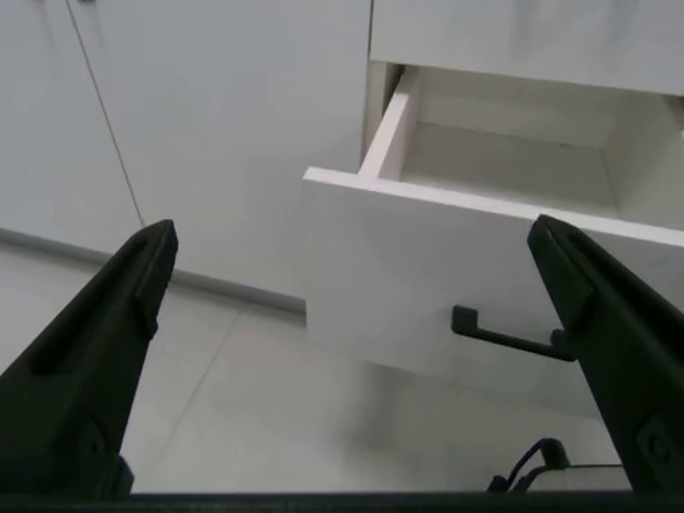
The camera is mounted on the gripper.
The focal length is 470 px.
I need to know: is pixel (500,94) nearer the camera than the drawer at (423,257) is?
No.

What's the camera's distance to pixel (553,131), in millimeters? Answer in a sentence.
In camera coordinates, pixel (553,131) has a depth of 708 millimeters.

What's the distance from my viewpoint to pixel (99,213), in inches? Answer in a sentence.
The z-distance from the camera to pixel (99,213) is 31.5 inches.

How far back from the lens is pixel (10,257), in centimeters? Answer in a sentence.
Pixel (10,257) sits 99.4 centimeters from the camera.

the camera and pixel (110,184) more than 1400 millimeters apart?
No.

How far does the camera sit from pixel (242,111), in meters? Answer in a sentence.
In this image, the depth of pixel (242,111) is roughly 0.600 meters.

